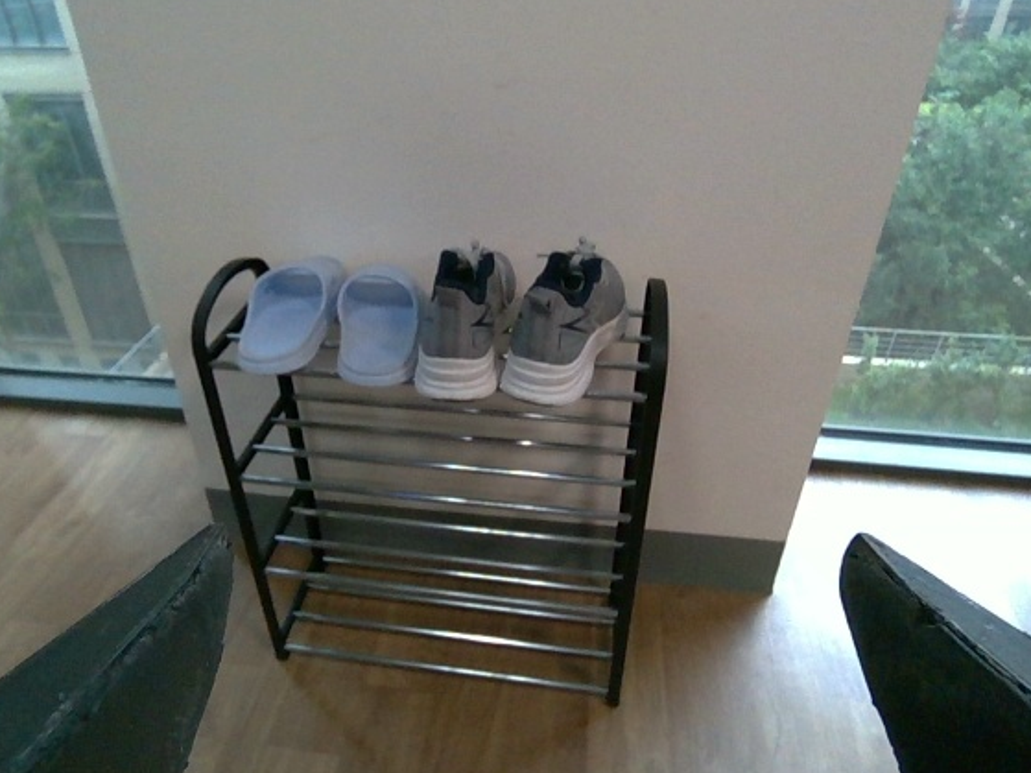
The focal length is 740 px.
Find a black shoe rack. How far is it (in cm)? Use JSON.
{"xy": [471, 585], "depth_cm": 110.5}
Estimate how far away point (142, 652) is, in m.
0.08
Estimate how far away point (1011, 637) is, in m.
0.08
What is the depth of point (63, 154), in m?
1.38
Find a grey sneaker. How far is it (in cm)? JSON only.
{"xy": [574, 314], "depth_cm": 67.6}
